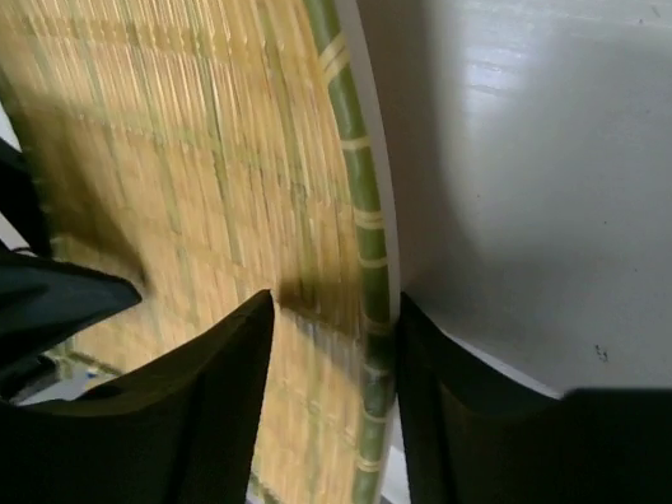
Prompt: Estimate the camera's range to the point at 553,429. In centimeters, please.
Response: 3.6 centimeters

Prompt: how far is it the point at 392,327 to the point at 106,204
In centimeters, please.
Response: 15.3 centimeters

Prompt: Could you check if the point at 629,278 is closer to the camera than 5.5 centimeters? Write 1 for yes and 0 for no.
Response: 0

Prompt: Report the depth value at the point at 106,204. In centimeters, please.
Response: 21.7 centimeters

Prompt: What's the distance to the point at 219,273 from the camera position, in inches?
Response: 6.9 inches

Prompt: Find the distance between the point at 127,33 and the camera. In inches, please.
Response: 5.9 inches

